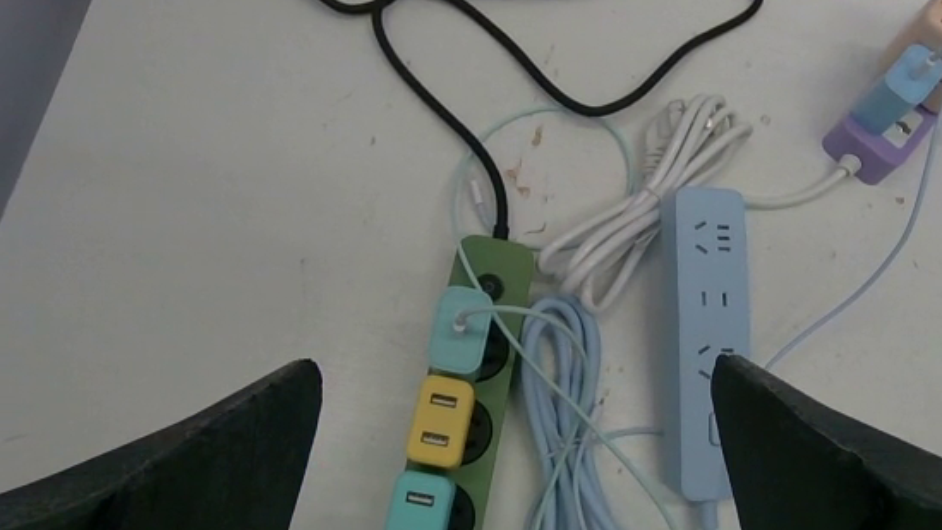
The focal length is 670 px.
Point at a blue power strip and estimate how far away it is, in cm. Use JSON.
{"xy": [702, 218], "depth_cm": 38.4}
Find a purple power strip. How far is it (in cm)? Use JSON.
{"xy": [881, 153], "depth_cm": 43.7}
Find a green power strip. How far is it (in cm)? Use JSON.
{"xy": [500, 261], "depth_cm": 38.6}
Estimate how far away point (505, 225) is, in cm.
40.6
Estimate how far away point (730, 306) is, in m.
0.378
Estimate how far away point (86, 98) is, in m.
0.421
